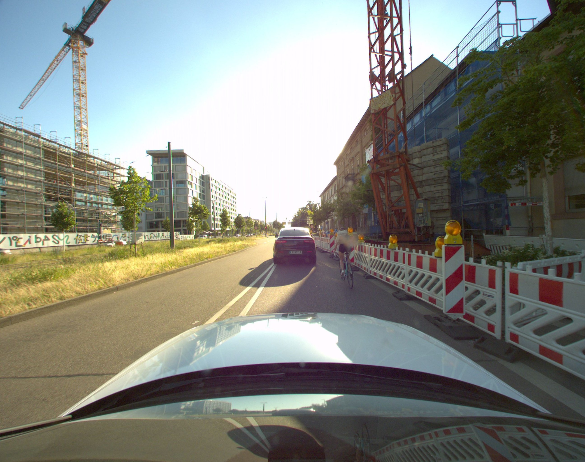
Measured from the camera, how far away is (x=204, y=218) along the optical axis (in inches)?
956

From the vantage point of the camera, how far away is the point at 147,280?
6877mm

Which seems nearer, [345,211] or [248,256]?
[248,256]

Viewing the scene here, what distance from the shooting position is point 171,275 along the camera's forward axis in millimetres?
8005

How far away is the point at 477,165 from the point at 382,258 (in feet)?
11.6

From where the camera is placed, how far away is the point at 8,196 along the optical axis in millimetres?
35592

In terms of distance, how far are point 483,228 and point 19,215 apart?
60803 millimetres

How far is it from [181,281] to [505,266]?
7.52 m

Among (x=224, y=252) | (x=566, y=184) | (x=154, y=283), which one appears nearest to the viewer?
(x=154, y=283)

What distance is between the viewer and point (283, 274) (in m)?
7.69

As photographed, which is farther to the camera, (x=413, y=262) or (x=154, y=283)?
(x=154, y=283)

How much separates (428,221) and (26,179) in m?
58.3

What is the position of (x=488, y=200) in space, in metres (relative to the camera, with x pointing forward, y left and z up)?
(9.08, -7.97, 1.20)

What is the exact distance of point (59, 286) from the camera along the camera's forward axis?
5.67 meters

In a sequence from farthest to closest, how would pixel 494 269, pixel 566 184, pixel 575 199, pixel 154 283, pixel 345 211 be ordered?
pixel 345 211 > pixel 575 199 > pixel 566 184 > pixel 154 283 > pixel 494 269

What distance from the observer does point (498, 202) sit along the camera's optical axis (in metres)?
9.84

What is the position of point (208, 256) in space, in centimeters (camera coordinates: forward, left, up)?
(1247, 499, -150)

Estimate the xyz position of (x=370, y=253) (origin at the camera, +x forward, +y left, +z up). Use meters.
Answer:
(6.95, -2.36, -0.75)

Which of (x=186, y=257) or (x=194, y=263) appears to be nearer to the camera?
(x=194, y=263)

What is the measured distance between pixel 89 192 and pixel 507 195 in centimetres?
6889

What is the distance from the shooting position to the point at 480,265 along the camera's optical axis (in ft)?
10.1

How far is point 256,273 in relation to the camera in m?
7.96

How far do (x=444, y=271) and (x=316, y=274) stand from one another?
466 centimetres
